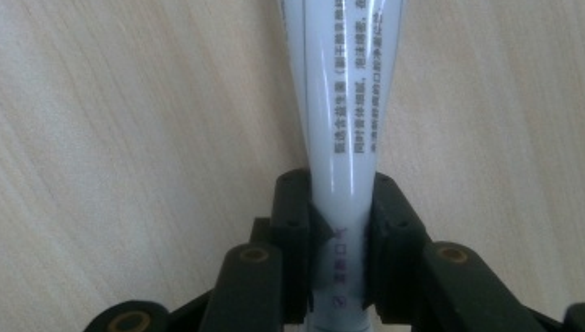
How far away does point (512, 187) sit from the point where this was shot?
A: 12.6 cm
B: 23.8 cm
A
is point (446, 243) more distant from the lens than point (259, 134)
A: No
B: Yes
A
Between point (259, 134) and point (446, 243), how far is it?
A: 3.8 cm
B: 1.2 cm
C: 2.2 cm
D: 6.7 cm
D
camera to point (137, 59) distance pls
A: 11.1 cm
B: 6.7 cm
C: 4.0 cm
A
